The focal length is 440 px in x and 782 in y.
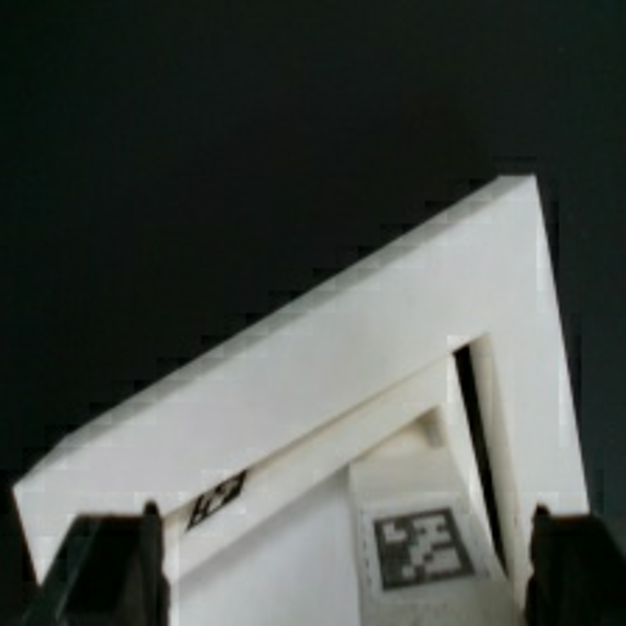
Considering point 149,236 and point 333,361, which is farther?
point 149,236

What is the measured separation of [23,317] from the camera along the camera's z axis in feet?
0.533

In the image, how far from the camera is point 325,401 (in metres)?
0.133

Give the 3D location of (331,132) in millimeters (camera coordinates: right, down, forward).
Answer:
(5, -35, 154)

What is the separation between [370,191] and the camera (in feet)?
0.511

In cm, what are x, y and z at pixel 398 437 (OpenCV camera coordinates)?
(2.6, 2.3, 14.0)

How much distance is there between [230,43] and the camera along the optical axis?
0.501 feet

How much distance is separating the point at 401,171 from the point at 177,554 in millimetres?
102

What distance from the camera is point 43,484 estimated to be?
0.139 metres

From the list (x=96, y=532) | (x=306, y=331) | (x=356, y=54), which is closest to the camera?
(x=96, y=532)

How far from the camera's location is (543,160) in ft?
0.501

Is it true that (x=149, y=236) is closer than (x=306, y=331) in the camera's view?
No

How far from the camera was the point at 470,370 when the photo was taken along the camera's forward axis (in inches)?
5.66

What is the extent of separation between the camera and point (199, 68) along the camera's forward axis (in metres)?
0.154

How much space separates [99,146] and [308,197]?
0.075 metres

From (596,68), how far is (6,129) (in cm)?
20.5

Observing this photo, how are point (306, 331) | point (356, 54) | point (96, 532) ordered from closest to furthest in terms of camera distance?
1. point (96, 532)
2. point (306, 331)
3. point (356, 54)

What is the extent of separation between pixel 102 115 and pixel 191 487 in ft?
0.264

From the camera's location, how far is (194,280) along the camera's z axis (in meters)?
0.160

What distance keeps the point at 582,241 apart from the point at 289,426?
0.109 metres

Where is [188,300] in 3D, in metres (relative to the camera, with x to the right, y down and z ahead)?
(-0.047, -0.002, 0.161)
